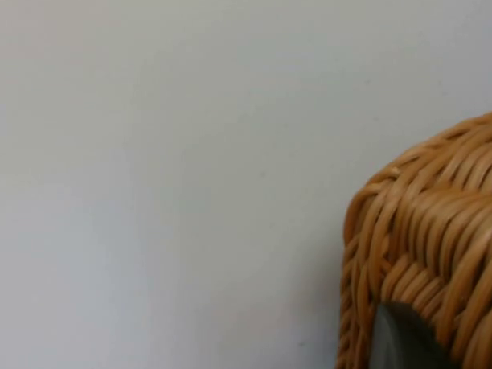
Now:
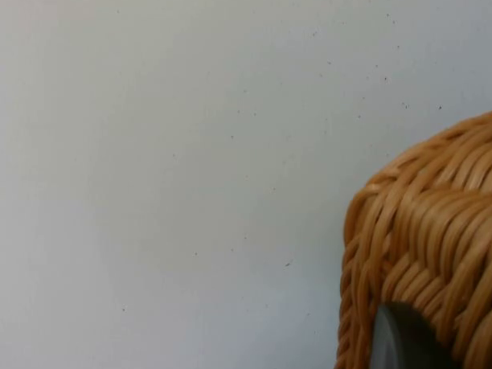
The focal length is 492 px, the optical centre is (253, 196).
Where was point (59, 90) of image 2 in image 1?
[73, 65]
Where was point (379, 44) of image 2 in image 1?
[434, 106]
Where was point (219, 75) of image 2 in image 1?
[264, 97]
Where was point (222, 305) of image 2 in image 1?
out of view
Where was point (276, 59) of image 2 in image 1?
[328, 94]
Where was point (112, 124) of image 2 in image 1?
[128, 124]
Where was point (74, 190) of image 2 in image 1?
[61, 199]
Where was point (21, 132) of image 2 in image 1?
[10, 106]
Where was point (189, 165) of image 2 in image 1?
[209, 196]
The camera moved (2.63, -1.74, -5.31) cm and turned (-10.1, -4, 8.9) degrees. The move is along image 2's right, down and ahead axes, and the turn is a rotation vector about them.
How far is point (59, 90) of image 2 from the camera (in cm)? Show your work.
In image 1: (73, 65)
Lens distortion: small
Corrected for the turn = (73, 65) rotated by (10.1, 4, -8.9) degrees = (76, 0)
Parallax in y = 0 - 90 = -90 px
Pixels from centre = 0 - 196 = -196 px
Depth = (focal length * move down - pixels from centre * move ahead) / parallax = (492 * (-1.74) - (-196) * (-5.31)) / (-90) = (-856.08 - 1040.76) / (-90) = -1896.84 / (-90) = 21.1 cm
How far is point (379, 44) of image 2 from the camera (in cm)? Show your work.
In image 1: (434, 106)
Lens distortion: small
Corrected for the turn = (434, 106) rotated by (10.1, 4, -8.9) degrees = (461, -24)
Parallax in x = 461 - 379 = 82 px
Pixels from centre = 461 - 253 = 208 px
Depth = (focal length * move right - pixels from centre * move ahead) / parallax = (492 * 2.63 - 208 * (-5.31)) / 82 = (1293.96 - (-1104.48)) / 82 = 2398.44 / 82 = 29.2 cm
